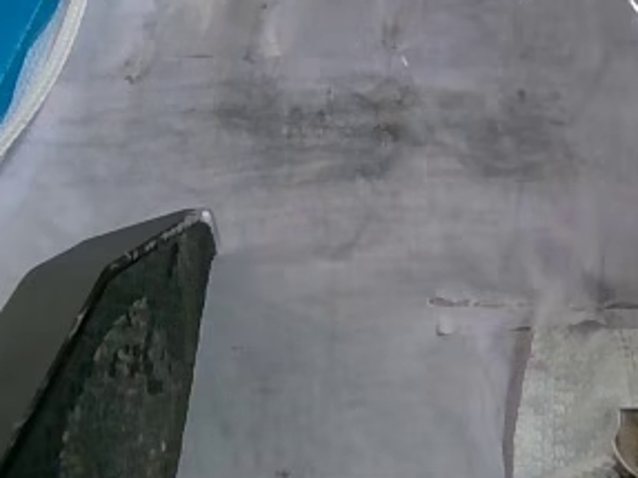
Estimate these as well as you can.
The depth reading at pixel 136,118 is 12 centimetres.
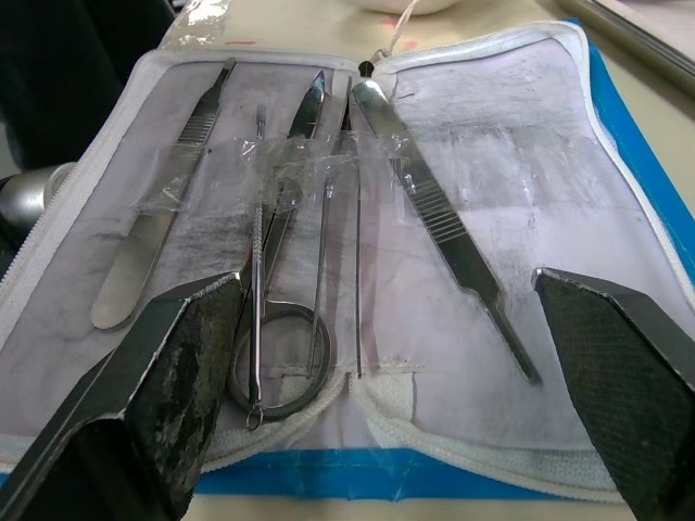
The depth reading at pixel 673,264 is 10 centimetres.
